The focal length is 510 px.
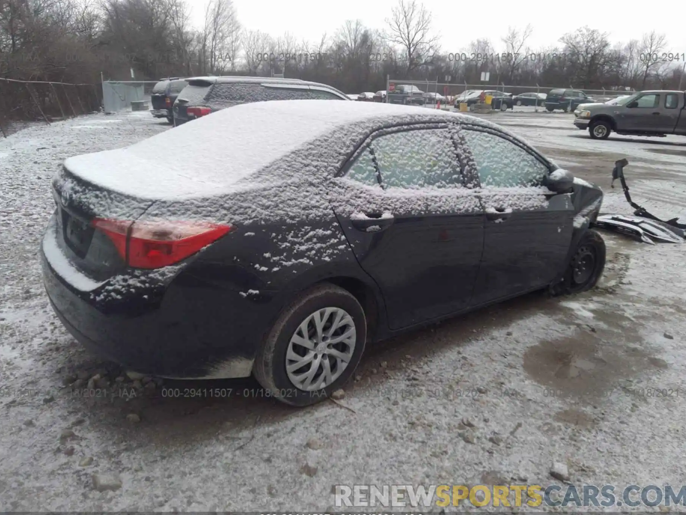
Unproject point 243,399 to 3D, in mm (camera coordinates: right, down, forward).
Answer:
(-546, 780, 2816)

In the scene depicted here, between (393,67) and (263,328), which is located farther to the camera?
(393,67)

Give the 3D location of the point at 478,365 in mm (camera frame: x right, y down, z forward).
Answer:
(868, 688, 3251)

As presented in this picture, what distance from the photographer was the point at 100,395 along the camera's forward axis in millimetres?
2749

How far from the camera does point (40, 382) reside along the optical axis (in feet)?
9.36

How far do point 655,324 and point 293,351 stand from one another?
300 centimetres

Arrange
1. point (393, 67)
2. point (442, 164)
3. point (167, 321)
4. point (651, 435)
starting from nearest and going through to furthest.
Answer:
1. point (167, 321)
2. point (651, 435)
3. point (442, 164)
4. point (393, 67)

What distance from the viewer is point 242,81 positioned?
10.8m

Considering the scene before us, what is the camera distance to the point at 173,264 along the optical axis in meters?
2.20

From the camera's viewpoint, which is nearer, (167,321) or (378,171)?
(167,321)

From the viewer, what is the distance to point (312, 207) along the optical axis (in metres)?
2.56

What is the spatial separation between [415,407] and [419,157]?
4.85 ft

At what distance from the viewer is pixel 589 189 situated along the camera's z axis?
4.29 m

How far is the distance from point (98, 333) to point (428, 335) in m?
2.18

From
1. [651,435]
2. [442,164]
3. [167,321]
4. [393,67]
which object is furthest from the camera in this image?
[393,67]

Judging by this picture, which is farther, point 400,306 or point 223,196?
point 400,306

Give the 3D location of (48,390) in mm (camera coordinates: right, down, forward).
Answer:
(-1604, 723, 2785)

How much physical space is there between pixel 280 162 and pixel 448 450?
166 cm

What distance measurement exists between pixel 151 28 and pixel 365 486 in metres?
56.9

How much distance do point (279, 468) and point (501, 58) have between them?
72.6 meters

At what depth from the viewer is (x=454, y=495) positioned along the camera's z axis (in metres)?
2.25

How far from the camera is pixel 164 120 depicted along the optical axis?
2135 cm

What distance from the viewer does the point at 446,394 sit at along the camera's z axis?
2.94 meters
